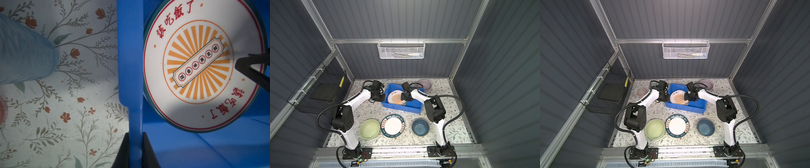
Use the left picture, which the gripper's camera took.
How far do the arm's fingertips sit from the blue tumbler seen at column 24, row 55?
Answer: 0.144 m
